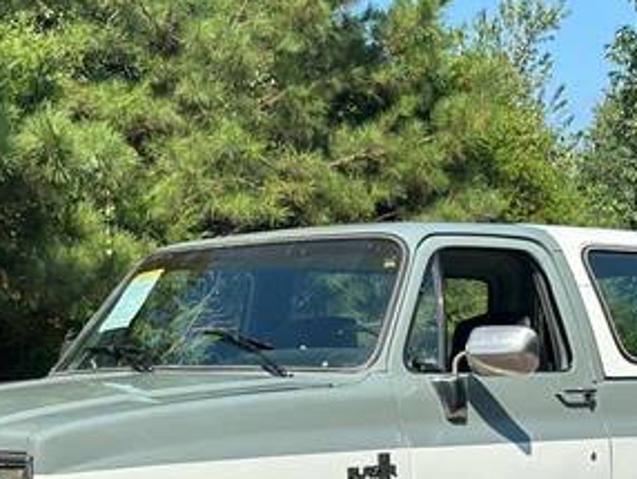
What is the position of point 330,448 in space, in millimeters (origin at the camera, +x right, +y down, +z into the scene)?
(42, 717, 5713)

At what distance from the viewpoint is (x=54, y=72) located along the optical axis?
14017 millimetres

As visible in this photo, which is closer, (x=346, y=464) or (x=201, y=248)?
(x=346, y=464)

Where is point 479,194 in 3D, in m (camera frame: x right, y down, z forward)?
(1.80, -0.49, 18.82)

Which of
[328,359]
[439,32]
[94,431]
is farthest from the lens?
[439,32]

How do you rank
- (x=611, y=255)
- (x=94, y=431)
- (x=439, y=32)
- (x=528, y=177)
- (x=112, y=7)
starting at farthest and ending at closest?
1. (x=528, y=177)
2. (x=439, y=32)
3. (x=112, y=7)
4. (x=611, y=255)
5. (x=94, y=431)

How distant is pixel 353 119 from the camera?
1877 cm

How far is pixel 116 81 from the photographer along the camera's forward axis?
16.0 m

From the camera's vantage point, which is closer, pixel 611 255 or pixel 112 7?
pixel 611 255

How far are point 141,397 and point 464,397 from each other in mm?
1279

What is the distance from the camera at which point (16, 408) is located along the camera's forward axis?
5481mm

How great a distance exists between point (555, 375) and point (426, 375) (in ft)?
2.53

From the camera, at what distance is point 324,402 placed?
5.78m

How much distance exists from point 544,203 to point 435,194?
4350 millimetres

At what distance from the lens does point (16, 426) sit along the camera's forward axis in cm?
512

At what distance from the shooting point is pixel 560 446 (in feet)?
21.5

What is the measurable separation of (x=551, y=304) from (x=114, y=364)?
183 centimetres

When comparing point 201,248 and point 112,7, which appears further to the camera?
point 112,7

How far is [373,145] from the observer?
59.0ft

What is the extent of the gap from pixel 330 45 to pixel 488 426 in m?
12.1

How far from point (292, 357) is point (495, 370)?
773mm

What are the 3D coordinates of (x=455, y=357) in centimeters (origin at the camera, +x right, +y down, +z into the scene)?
(53, 45, 642)

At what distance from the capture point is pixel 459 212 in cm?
1839
